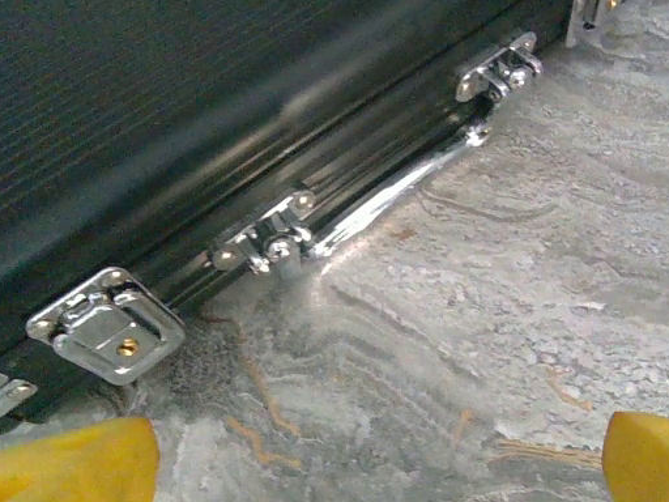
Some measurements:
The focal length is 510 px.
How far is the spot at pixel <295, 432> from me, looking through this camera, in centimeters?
15.8 cm
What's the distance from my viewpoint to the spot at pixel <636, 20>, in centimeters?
21.3 cm
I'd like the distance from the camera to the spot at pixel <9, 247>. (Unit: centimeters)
12.1 cm
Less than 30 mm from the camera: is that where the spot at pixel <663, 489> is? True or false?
false
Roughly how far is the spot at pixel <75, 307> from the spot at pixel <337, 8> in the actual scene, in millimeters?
102 mm
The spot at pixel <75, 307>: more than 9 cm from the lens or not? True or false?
true
